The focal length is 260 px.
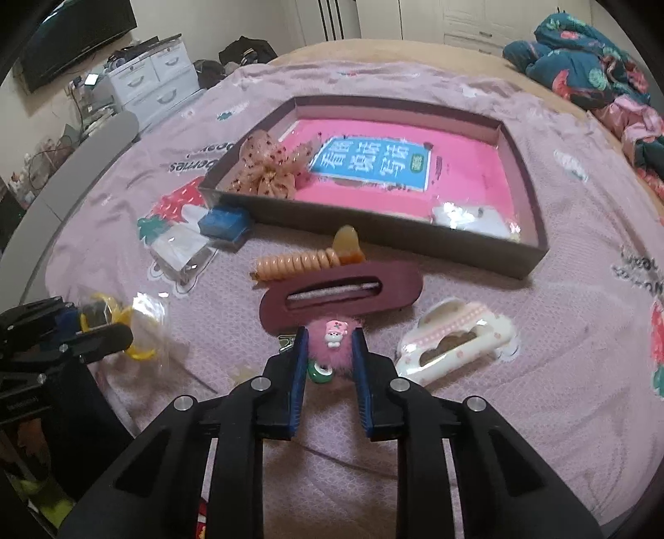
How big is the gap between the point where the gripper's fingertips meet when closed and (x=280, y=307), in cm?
4.6

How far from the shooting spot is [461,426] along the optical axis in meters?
0.061

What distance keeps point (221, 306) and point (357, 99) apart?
313 mm

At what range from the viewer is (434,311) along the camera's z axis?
0.418 ft

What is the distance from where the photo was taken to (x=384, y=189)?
22.6 centimetres

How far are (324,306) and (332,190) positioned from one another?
127mm

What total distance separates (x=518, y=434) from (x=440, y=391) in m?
0.083

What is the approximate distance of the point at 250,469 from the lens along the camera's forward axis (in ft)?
0.149

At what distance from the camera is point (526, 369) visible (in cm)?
11.9

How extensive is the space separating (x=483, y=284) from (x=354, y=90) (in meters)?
0.392

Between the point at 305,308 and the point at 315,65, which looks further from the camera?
the point at 315,65

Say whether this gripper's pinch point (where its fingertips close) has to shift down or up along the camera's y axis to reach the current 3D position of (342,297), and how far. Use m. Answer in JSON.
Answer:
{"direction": "up", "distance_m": 0.021}

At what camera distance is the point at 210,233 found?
0.203 m

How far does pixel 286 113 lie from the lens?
31.1cm

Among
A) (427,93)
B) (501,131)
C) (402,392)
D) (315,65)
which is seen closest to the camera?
(402,392)

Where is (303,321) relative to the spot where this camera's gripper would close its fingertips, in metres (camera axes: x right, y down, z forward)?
(-0.017, -0.007, 0.023)

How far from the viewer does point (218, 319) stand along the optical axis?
17.3cm

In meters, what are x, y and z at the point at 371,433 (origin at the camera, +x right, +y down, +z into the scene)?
(0.013, 0.048, 0.065)

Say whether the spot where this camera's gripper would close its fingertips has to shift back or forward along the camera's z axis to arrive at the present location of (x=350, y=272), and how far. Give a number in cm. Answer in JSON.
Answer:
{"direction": "forward", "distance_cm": 2.5}

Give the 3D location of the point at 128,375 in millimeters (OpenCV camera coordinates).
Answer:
(-172, 88, 153)

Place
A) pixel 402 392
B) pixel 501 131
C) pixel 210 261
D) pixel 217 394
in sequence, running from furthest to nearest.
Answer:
pixel 501 131, pixel 210 261, pixel 217 394, pixel 402 392

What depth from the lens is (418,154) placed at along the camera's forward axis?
9.70 inches

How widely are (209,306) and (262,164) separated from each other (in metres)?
0.145

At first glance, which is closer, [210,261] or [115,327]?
[115,327]

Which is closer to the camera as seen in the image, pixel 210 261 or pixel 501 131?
pixel 210 261

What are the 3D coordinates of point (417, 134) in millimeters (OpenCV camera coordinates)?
(112, -177, 277)

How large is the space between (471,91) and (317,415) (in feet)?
1.855
